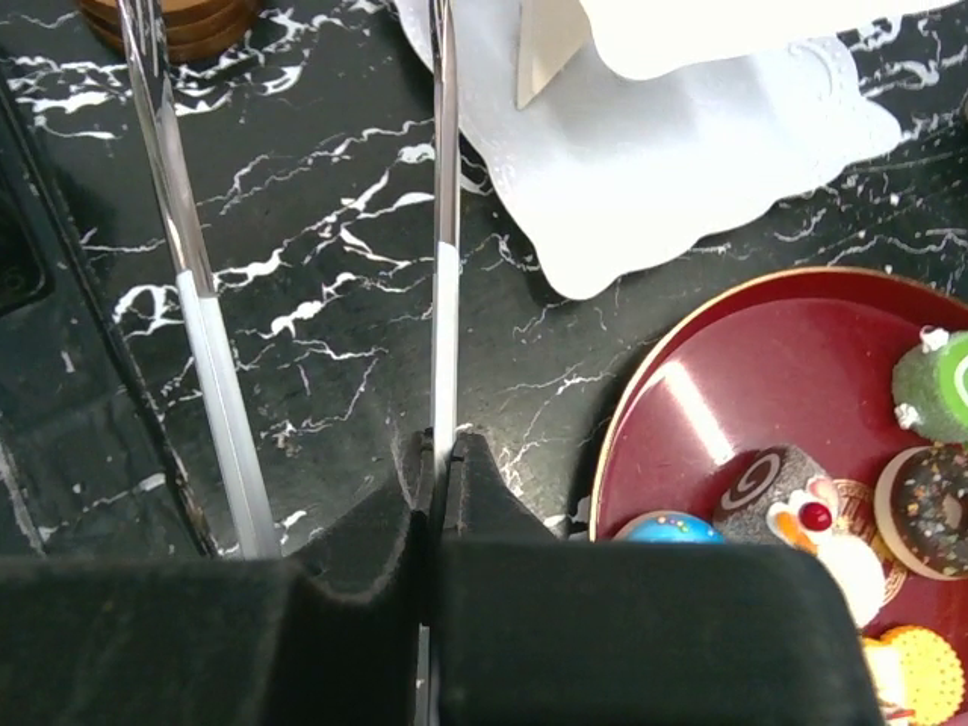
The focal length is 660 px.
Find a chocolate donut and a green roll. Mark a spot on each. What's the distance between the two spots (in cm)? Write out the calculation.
Chocolate donut: at (941, 498), depth ≈ 33.0 cm
Green roll: at (955, 374), depth ≈ 34.4 cm
Difference in the image plane ≈ 6.5 cm
Depth difference = 34.4 − 33.0 = 1.4 cm
Total distance = √(difference in the image plane² + depth difference²) = √(6.5² + 1.4²) = 6.6 cm
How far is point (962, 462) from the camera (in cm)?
33.7
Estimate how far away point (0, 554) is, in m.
0.306
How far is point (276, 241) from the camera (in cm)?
35.6
